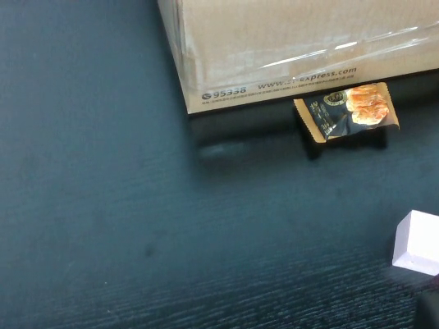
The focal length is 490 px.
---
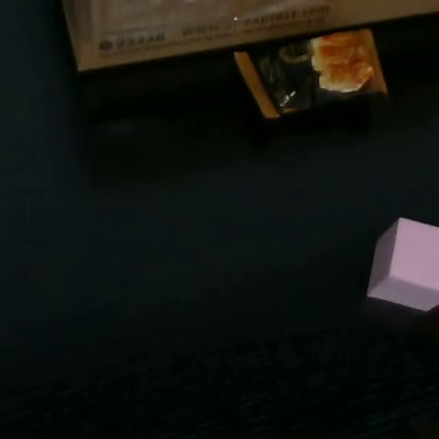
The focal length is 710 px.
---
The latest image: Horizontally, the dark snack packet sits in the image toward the right.
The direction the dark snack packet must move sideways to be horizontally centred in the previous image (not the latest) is left.
